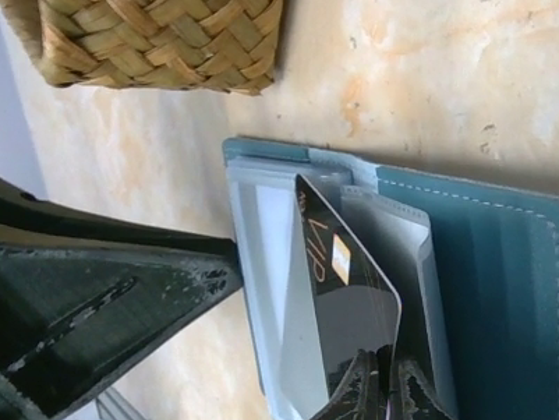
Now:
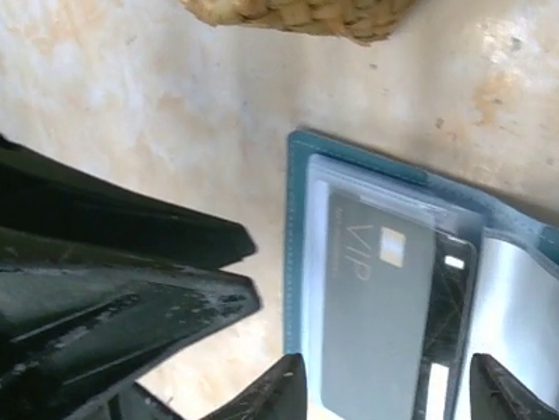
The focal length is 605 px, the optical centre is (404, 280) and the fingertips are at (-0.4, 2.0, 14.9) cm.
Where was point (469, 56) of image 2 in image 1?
[329, 72]
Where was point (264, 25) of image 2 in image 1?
[112, 80]
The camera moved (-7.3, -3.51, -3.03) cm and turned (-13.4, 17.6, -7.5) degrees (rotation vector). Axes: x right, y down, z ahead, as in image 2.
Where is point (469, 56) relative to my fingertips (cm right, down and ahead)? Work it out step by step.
In image 1: (329, 72)
Lens distortion: small
Without the rotation = (329, 72) rotated by (13.4, -17.6, 7.5) degrees = (148, -158)
Shift in x = 148 - 469 = -321 px
Pixels from centre = 148 - 404 = -256 px
Depth = (focal length · move right - pixels from centre · move ahead) / shift = (605 · (-7.3) - (-256) · (-3.03)) / (-321) = (-4416.5 - 775.68) / (-321) = -5192.18 / (-321) = 16.2 cm
Right of the camera = (x - centre x) · depth / focal length = (469 - 404) · 16.2 / 605 = 1.7 cm
Down from the camera = (y - centre y) · depth / focal length = (56 - 280) · 16.2 / 605 = -6.0 cm
From the fingertips = (right, down, depth) - fingertips = (1.7, -6.0, 16.2) - (-0.4, 2.0, 14.9) = (2.1, -8.0, 1.3) cm
Would the fingertips close on that exact spot? no
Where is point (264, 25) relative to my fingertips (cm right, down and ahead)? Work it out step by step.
In image 1: (112, 80)
Lens distortion: small
Without the rotation = (112, 80) rotated by (13.4, -17.6, 7.5) degrees = (-183, -243)
Shift in x = -183 - 264 = -447 px
Pixels from centre = -183 - 404 = -587 px
Depth = (focal length · move right - pixels from centre · move ahead) / shift = (605 · (-7.3) - (-587) · (-3.03)) / (-447) = (-4416.5 - 1778.61) / (-447) = -6195.11 / (-447) = 13.9 cm
Right of the camera = (x - centre x) · depth / focal length = (264 - 404) · 13.9 / 605 = -3.2 cm
Down from the camera = (y - centre y) · depth / focal length = (25 - 280) · 13.9 / 605 = -5.9 cm
From the fingertips = (right, down, depth) - fingertips = (-3.2, -5.9, 13.9) - (-0.4, 2.0, 14.9) = (-2.8, -7.9, -1.0) cm
Would the fingertips close on that exact spot? no
